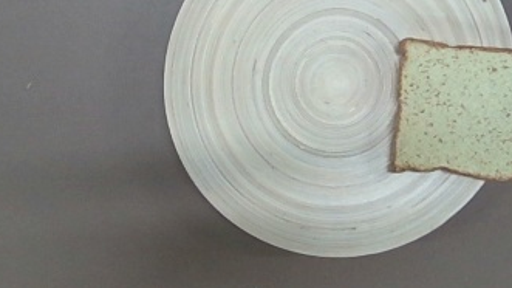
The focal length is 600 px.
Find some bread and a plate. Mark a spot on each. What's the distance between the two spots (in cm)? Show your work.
Bread: at (486, 113), depth ≈ 49.4 cm
Plate: at (290, 28), depth ≈ 52.4 cm
Difference in the image plane ≈ 17.7 cm
Depth difference = 52.4 − 49.4 = 3.0 cm
Distance = √(difference in the image plane² + depth difference²) = √(17.7² + 3.0²) = 18.0 cm
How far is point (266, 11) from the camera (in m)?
0.516
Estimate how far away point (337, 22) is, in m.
0.525
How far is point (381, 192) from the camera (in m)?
0.534
